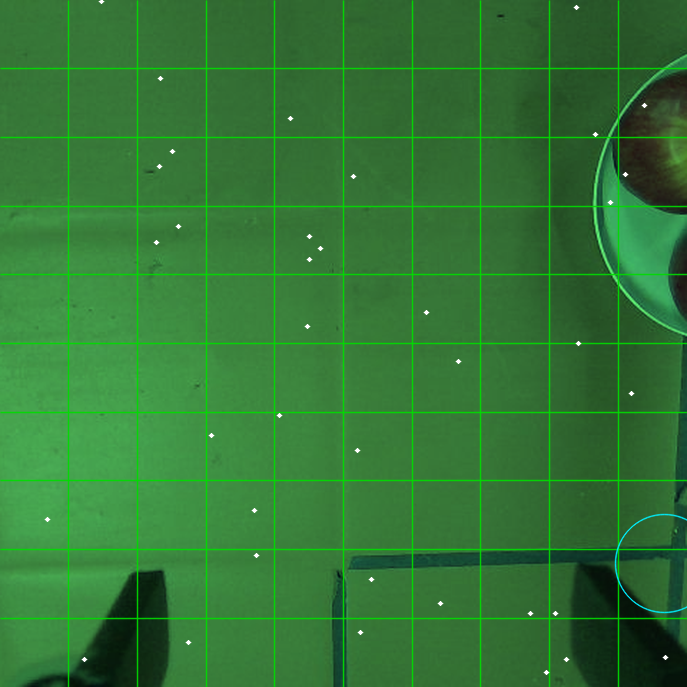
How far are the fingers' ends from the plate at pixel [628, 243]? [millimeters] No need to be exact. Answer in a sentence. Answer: The plate at pixel [628, 243] sits 341 mm from the gripper's fingertips.
